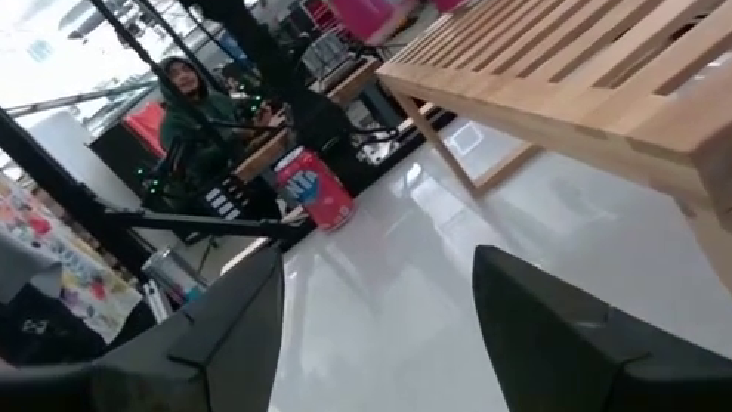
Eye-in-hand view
Input: Work out whether the spot at (98, 53) or the spot at (604, 332) is the more distant one.
Output: the spot at (98, 53)
Input: From where the camera stands, is the spot at (441, 369) or the spot at (253, 133) closer?
Output: the spot at (441, 369)
Input: depth check: the spot at (562, 234) vs the spot at (213, 170), which is farther
Output: the spot at (213, 170)
Input: How far does the camera sit from the spot at (82, 247)?
Output: 3.41 m
Input: What is the Euclidean distance between the spot at (82, 247) and the spot at (213, 170)?
Output: 1.74 m
Input: How far off is the spot at (253, 133) from the spot at (604, 332)?
Output: 2.43 m
